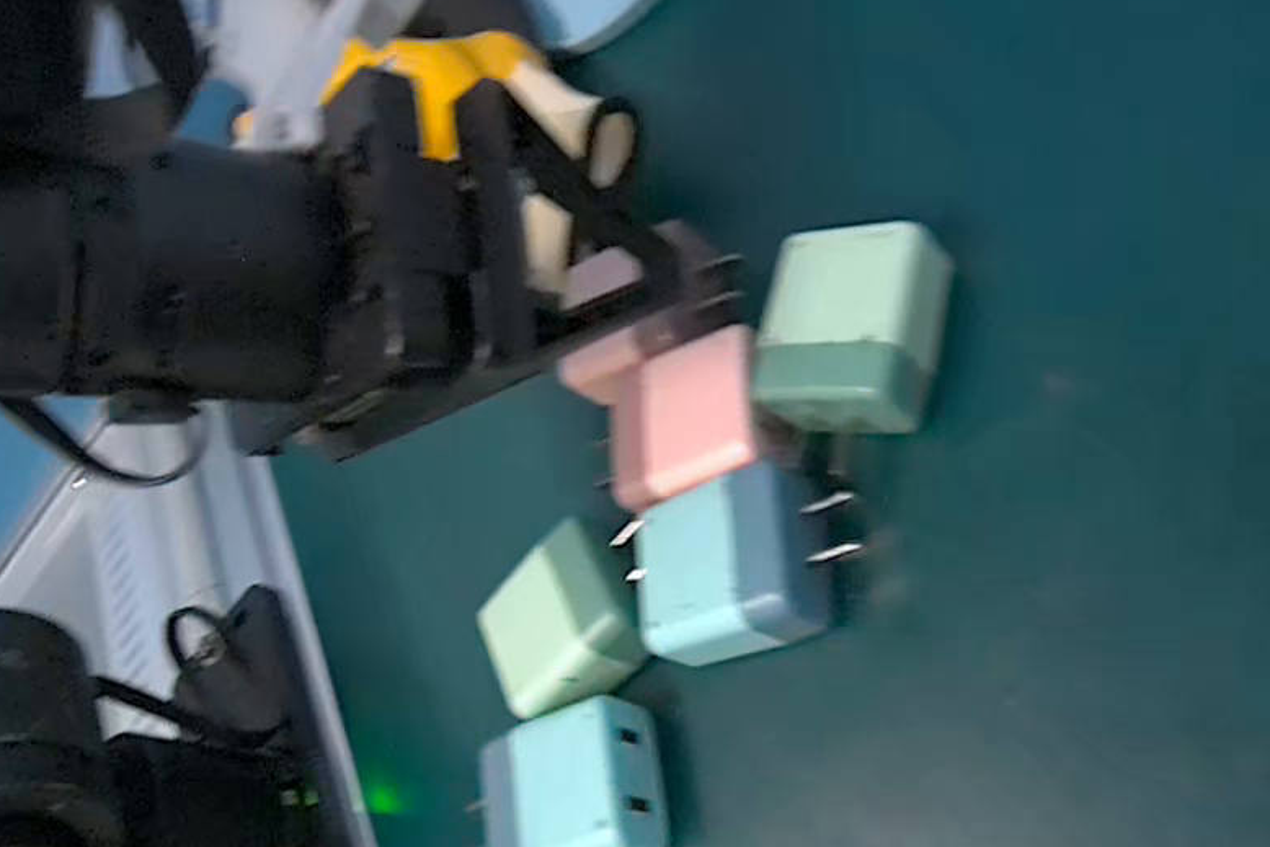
Could you tell me whether the blue box @ <730, 583> would fit into a gap 0.03 m wide?

no

Could you estimate how far the blue box @ <730, 583> is from the camera? (Unit: metres) A rough figure will do. Digits only.

0.28

